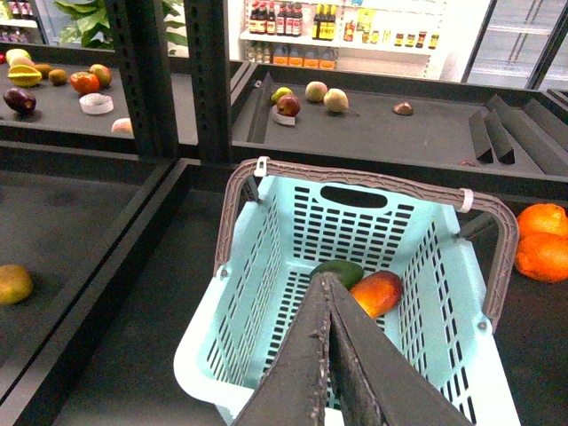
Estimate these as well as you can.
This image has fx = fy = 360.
The depth of pixel [242, 237] minus the depth of pixel [402, 184] comes out to 7.3 cm.
The depth of pixel [166, 131] minus the depth of pixel [419, 250] comes out to 24.9 cm.
The depth of pixel [368, 240] minus the depth of pixel [145, 377] comes out to 10.0 cm.
The depth of pixel [138, 95] is 73.7 cm.
The straight-line distance between pixel [368, 240] and pixel [242, 237] is 24.6 cm.
The distance from pixel [166, 131] to pixel [138, 95] is 9.8 cm.
